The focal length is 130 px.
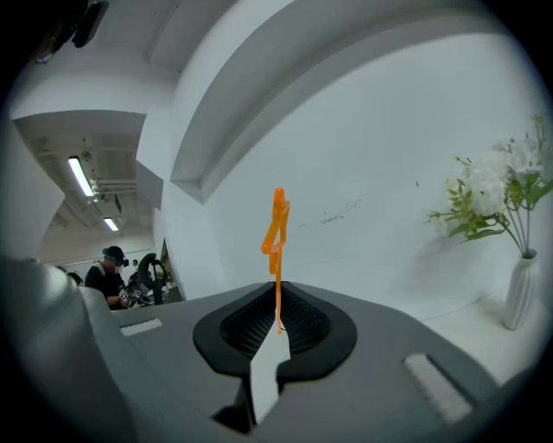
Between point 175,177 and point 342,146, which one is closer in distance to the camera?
point 342,146

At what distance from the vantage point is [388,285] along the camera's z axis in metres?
0.19

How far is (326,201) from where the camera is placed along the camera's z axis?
260mm

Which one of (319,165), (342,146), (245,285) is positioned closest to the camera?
(342,146)

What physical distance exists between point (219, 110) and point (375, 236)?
0.54m

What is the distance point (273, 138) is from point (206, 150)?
1.084ft

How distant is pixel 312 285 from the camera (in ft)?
0.97

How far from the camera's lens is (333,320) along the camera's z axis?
4.9 centimetres

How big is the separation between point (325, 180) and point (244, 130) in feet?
1.10

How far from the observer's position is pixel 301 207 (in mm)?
296

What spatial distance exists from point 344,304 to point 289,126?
14.35 inches

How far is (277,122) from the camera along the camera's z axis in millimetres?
310

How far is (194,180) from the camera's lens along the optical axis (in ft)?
2.08

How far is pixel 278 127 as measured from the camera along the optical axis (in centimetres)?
31.1

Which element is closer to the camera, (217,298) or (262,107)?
(217,298)

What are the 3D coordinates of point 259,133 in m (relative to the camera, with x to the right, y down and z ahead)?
(-0.055, -0.259, 0.353)

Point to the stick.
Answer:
(279, 259)

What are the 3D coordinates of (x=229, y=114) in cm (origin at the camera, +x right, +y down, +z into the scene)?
(-16.4, -35.4, 35.8)
